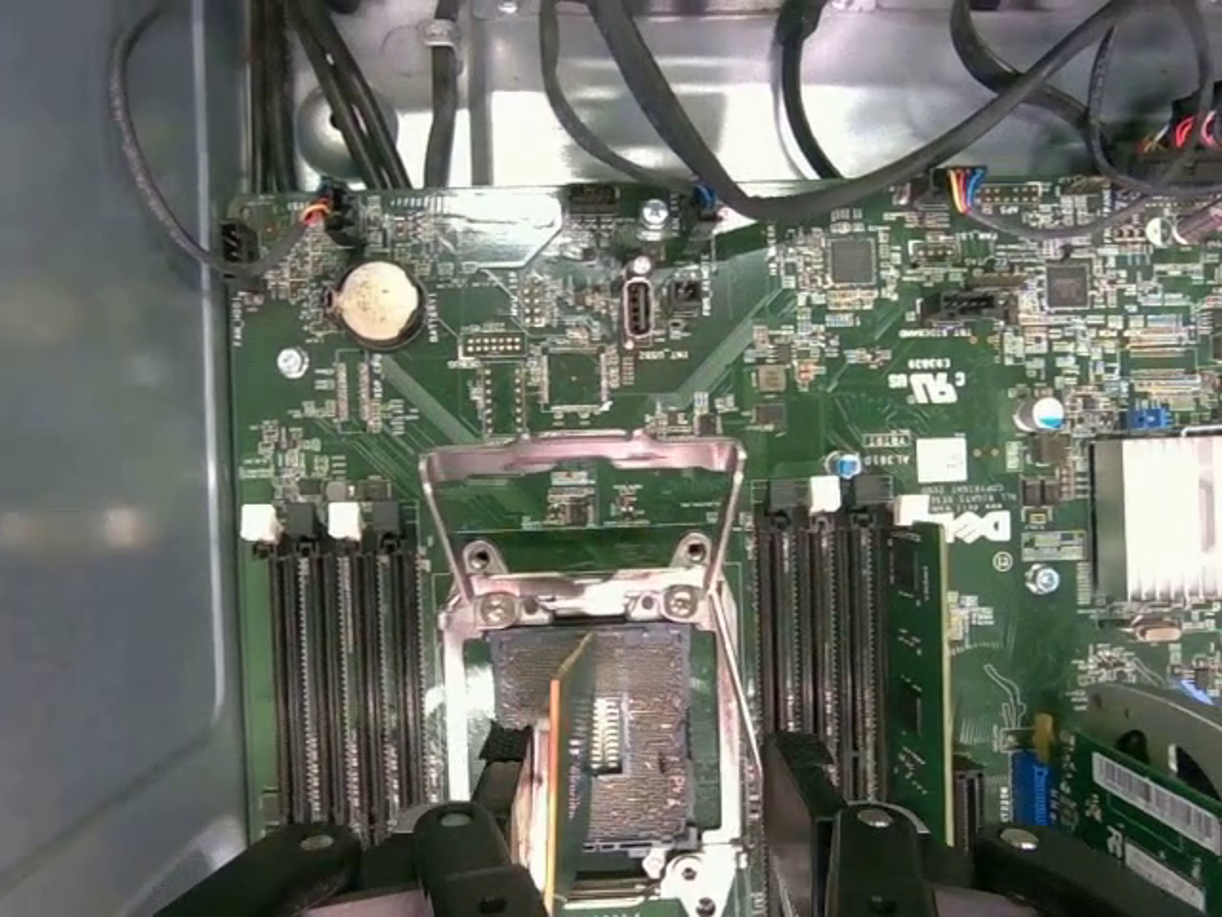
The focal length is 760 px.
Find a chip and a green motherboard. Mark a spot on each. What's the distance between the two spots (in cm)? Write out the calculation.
Chip: at (850, 253), depth ≈ 20.1 cm
Green motherboard: at (913, 371), depth ≈ 20.2 cm
Difference across the image ≈ 3.6 cm
Depth difference = 20.2 − 20.1 = 0.1 cm
Straight-line distance = √(difference across the image² + depth difference²) = √(3.6² + 0.1²) = 3.6 cm
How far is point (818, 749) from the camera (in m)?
0.135
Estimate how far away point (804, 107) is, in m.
0.214
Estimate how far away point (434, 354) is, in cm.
19.8
